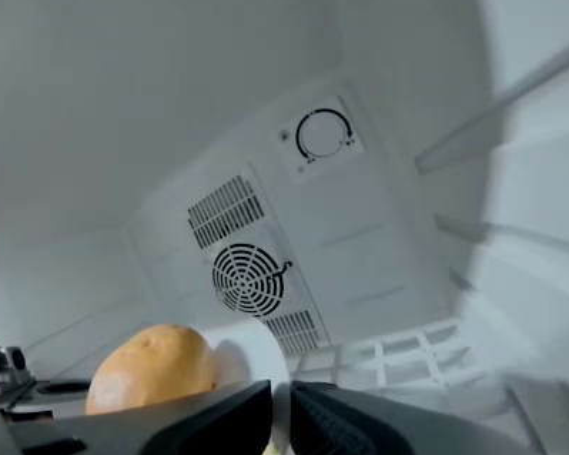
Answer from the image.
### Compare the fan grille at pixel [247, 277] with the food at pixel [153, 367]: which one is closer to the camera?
food

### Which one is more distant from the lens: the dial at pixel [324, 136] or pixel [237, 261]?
pixel [237, 261]

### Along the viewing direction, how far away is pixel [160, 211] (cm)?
24.3

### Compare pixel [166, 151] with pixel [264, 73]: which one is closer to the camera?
pixel [264, 73]

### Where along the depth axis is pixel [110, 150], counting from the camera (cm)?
13.5

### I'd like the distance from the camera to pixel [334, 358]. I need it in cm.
15.8

